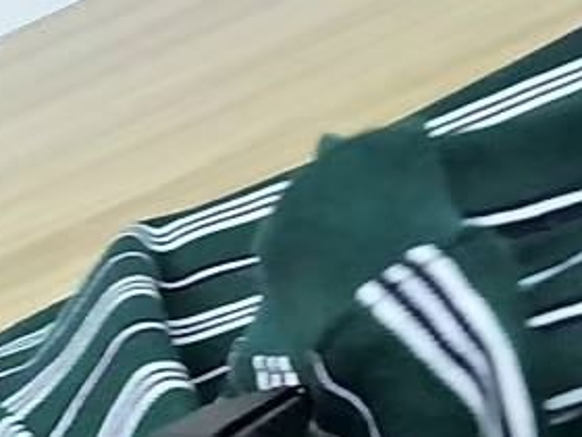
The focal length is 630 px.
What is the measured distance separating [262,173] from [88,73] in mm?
257

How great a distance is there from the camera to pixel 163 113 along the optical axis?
349 mm

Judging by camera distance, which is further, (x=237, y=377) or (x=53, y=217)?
(x=53, y=217)

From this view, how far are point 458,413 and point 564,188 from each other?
75mm

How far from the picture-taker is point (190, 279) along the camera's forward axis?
181 millimetres

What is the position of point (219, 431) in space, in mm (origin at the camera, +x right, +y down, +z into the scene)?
(-9, 25, 74)

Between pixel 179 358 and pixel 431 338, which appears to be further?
pixel 179 358

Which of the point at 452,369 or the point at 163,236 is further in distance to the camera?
the point at 163,236

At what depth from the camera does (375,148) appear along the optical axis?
0.392ft

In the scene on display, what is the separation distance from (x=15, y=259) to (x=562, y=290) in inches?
8.69

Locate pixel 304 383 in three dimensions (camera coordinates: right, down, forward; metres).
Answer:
(0.002, 0.027, 0.102)

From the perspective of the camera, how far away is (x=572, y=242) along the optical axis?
5.09 inches

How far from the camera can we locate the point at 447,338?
9.1 centimetres

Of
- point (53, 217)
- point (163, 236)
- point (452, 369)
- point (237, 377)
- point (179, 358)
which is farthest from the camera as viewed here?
point (53, 217)

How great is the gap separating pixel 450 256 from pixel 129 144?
0.837 feet

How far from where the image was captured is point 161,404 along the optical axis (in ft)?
0.449

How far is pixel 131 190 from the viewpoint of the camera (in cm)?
28.4

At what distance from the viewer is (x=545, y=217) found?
0.448ft

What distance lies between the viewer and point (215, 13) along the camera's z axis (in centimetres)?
46.8

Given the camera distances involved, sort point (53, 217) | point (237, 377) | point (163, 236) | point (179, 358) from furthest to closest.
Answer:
point (53, 217) → point (163, 236) → point (179, 358) → point (237, 377)

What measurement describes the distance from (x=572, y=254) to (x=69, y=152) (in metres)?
0.281

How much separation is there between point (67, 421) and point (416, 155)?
0.320ft

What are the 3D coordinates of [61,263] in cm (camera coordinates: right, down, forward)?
(-8.2, 1.8, 25.3)
